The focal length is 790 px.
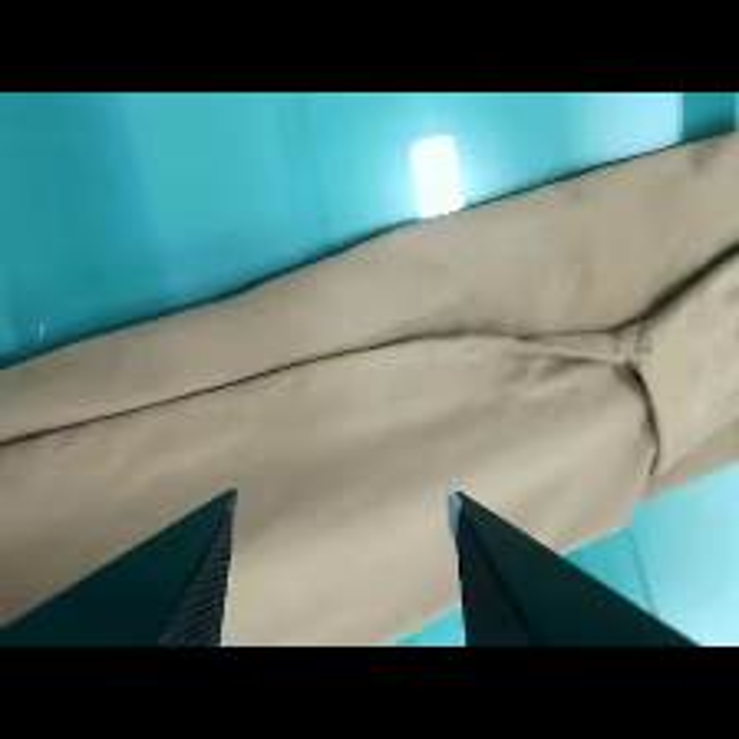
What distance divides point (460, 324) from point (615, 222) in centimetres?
9.3

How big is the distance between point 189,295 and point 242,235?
1.15 inches

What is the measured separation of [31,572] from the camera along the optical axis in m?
0.28

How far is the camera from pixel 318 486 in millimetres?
316

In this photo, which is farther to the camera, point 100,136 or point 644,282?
point 644,282

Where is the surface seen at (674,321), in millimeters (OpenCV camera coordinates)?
(157, -29, 376)

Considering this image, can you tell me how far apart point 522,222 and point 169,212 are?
0.491 ft

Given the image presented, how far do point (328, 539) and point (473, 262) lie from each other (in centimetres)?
12.9

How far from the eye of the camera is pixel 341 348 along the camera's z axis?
1.026 feet

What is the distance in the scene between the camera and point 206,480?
298mm

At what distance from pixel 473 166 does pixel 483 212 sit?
1.9 centimetres

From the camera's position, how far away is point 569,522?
0.38 metres

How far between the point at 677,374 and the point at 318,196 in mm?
200

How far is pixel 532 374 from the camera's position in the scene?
1.164 feet

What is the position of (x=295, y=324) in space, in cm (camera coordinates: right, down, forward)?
(-1.9, -2.2, 30.2)

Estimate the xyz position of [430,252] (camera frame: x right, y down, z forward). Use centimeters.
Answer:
(3.5, -5.3, 32.1)

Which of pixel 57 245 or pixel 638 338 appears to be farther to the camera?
pixel 638 338

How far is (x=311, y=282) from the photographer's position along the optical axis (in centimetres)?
30.0

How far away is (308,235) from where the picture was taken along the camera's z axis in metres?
0.30

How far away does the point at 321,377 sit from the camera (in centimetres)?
31.2
